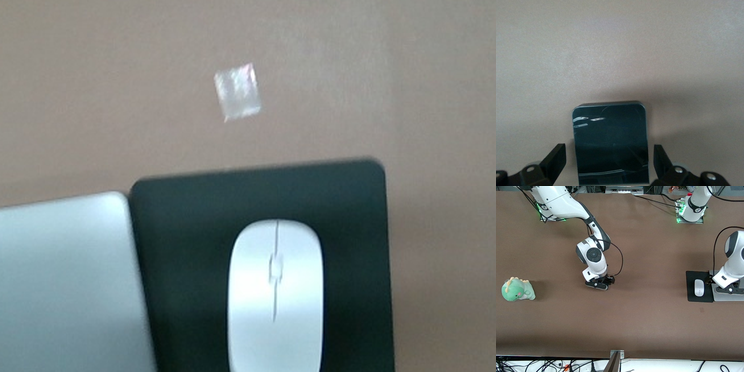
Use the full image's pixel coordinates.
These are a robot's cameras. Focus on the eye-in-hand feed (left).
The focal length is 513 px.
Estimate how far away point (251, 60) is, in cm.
31.2
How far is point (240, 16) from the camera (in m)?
0.309
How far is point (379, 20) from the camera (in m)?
0.296
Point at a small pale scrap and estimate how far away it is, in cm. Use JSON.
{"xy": [235, 92], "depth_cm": 31.7}
